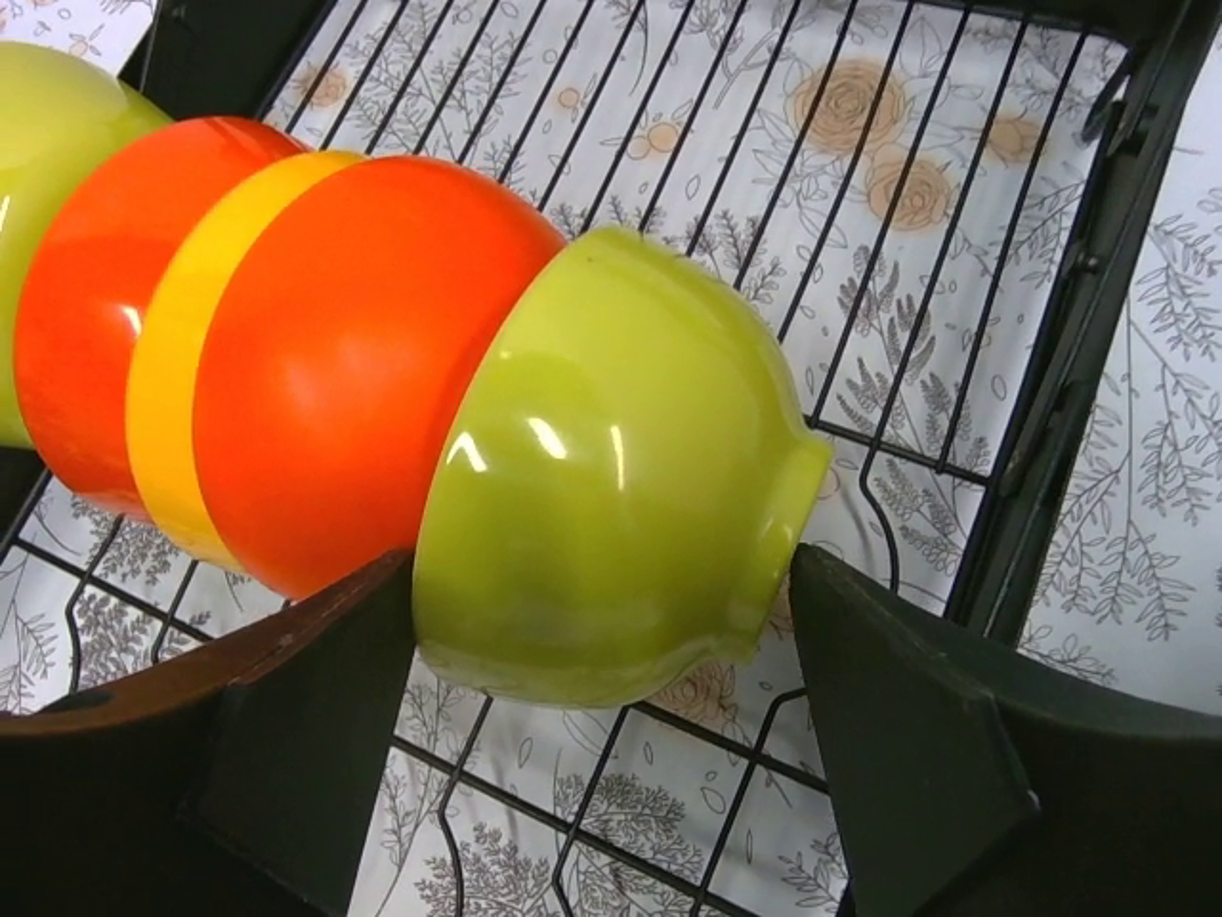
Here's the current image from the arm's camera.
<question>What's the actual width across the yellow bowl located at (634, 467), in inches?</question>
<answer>2.5 in.</answer>
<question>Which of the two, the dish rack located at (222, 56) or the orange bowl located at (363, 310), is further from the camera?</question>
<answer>The dish rack.</answer>
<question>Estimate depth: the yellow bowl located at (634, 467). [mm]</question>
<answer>121 mm.</answer>
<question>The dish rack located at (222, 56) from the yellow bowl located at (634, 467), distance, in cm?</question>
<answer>23.4 cm.</answer>
